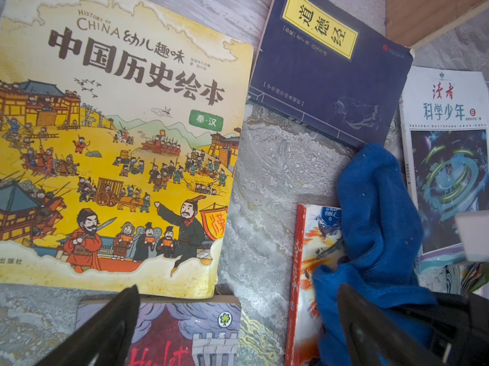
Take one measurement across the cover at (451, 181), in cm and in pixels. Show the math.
Physical span ≈ 25.9 cm
Edge pixels: (441, 69), (458, 259)
Apparent span = √((458 − 441)² + (259 − 69)²) = 191 px
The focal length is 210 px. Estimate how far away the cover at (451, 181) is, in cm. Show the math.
Distance from the camera = focal length × physical span / apparent span = 210 × 25.9 / 191 = 28.5 cm
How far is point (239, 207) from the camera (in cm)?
20.5
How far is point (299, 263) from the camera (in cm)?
20.8
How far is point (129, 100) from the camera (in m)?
0.174
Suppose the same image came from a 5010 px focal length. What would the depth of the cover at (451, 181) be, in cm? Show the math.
Distance from the camera = focal length × physical span / apparent span = 5010 × 25.9 / 191 = 679.4 cm
